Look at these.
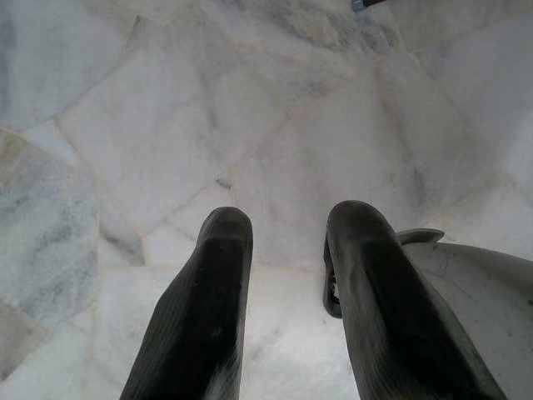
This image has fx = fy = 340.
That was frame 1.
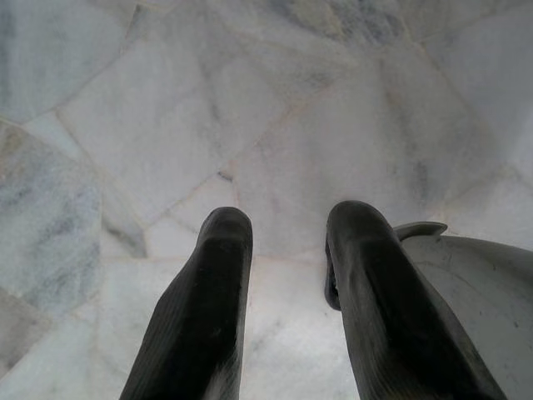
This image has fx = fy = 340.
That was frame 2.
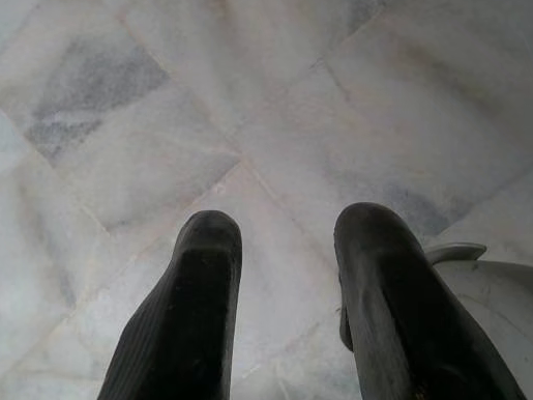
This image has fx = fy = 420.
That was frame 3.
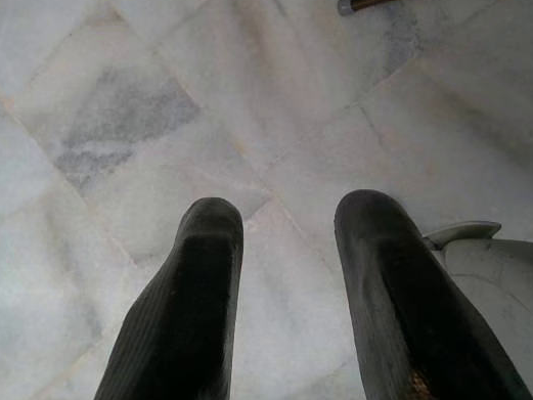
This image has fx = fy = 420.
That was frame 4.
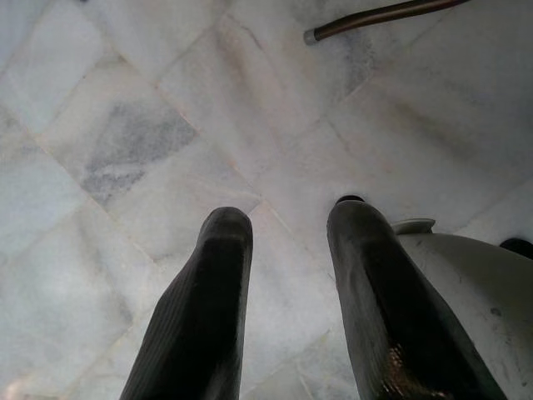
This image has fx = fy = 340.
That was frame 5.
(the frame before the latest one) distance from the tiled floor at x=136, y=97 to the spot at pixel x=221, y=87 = 14.2 centimetres.
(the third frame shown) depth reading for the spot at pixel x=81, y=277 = 68.4 centimetres.
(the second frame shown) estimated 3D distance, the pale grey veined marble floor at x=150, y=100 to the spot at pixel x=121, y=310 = 42.4 centimetres.
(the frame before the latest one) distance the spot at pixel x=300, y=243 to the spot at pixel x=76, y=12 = 53.3 centimetres.
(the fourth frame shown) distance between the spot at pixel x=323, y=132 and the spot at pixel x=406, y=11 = 22.6 centimetres.
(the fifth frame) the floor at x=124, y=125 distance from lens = 67.1 centimetres.
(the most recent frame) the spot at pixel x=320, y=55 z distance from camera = 62.6 centimetres.
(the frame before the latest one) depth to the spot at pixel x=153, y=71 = 67.0 centimetres.
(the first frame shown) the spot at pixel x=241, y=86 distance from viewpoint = 65.2 centimetres.
